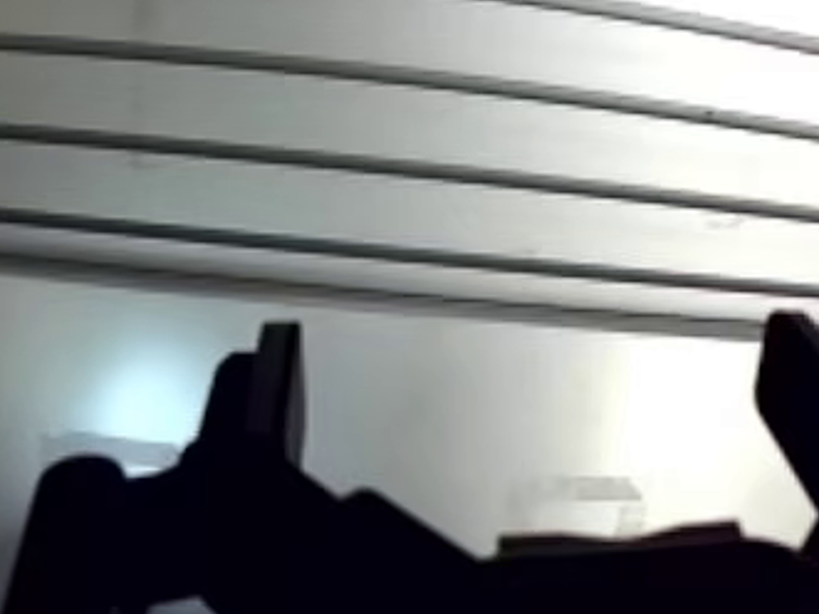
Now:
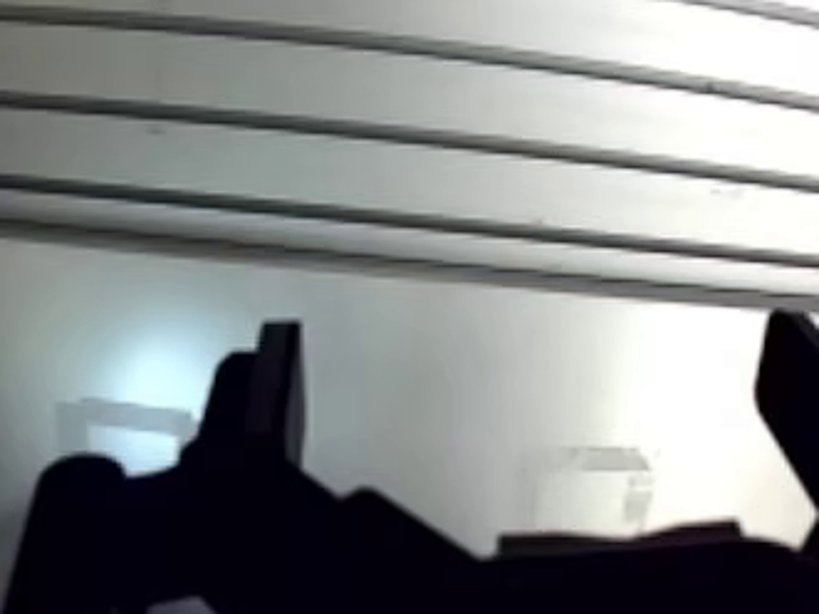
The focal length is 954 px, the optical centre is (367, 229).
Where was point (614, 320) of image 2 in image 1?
[608, 354]
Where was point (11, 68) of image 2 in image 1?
out of view
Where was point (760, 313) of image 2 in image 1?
[757, 338]
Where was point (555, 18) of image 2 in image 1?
[551, 47]
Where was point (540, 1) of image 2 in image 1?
[536, 29]
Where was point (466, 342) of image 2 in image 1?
[457, 376]
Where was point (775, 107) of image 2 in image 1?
[776, 136]
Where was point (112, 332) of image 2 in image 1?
[95, 366]
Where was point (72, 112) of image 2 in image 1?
[52, 143]
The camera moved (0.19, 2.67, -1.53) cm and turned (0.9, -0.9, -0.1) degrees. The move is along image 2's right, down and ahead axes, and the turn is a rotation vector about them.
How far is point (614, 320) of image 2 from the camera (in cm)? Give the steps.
Match in image 1: (608, 354)
Lens distortion: small
With the camera's turn undone = (608, 354) rotated by (-0.9, 0.9, 0.1) degrees = (624, 370)
Parallax in y = 370 - 320 = 50 px
Pixels from centre = 370 - 229 = 141 px
Depth = (focal length · move down - pixels from centre · move ahead) / parallax = (954 · 2.67 - 141 · (-1.53)) / 50 = (2547.18 - (-215.73)) / 50 = 2762.91 / 50 = 55.3 cm
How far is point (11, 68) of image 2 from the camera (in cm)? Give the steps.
Match in image 1: out of view, so can't triangulate
Depth ≈ 50.5 cm
